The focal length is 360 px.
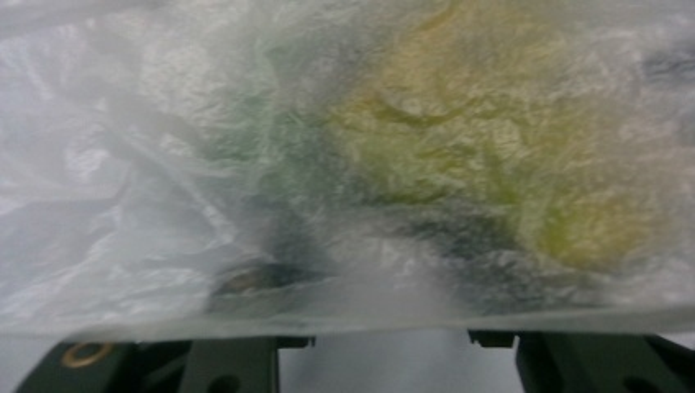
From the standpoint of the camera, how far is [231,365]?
5.3cm

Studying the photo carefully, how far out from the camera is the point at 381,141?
11.1 cm

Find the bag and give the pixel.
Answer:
(163,179)

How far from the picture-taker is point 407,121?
0.369ft

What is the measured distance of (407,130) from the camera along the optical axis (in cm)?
11.1

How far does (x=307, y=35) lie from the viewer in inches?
5.53

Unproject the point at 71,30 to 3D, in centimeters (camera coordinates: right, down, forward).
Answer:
(-12.4, -7.5, 15.8)

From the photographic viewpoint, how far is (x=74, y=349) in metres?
0.057

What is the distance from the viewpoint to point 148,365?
2.44 inches

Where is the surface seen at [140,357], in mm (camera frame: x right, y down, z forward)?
(-35, 27, 60)

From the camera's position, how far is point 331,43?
0.450 ft

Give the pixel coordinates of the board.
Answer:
[499, 154]
